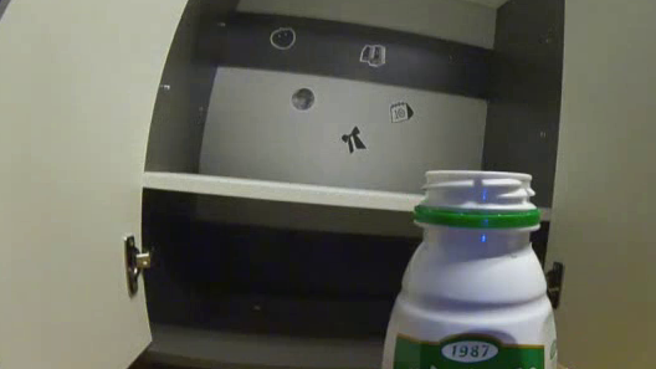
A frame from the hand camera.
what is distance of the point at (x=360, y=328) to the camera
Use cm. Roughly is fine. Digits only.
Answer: 49
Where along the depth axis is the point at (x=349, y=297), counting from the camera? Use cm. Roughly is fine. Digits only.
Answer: 62
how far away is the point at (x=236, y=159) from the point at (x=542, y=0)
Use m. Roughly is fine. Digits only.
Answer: 0.59
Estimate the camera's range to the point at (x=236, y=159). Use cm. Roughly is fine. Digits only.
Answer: 68
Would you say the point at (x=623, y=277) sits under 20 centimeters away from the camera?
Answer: No
